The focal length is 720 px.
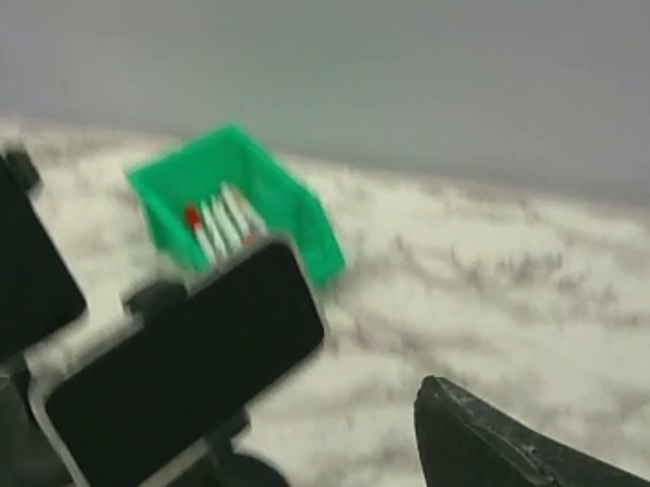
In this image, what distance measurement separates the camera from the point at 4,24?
75.6 cm

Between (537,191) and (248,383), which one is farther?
(537,191)

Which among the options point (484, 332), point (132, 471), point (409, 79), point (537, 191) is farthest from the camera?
point (537, 191)

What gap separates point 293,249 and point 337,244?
0.877ft

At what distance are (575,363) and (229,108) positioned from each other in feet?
1.380

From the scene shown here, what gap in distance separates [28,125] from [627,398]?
0.701 metres

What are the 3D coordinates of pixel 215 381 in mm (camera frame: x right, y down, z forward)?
(-53, 66, 338)

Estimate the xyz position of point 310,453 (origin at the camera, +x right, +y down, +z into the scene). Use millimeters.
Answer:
(-11, 160, 539)

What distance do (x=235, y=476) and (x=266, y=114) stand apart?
1.297ft

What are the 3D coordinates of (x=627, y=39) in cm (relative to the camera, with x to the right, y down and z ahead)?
(24.0, -16.3, 61.9)

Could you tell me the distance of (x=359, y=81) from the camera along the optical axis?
704 millimetres

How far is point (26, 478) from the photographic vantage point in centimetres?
50.6

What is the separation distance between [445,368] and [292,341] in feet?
0.857

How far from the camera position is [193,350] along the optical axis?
330mm

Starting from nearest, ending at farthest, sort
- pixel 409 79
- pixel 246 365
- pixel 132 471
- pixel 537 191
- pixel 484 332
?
pixel 132 471 → pixel 246 365 → pixel 484 332 → pixel 409 79 → pixel 537 191

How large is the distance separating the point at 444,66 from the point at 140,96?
0.326m

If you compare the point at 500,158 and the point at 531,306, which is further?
the point at 500,158

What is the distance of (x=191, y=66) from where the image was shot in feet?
2.423

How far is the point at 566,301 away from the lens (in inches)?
25.29

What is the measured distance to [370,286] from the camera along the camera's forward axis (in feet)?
2.154

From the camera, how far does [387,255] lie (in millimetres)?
683

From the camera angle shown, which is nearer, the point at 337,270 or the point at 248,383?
the point at 248,383

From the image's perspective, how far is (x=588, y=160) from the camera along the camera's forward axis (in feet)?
2.320
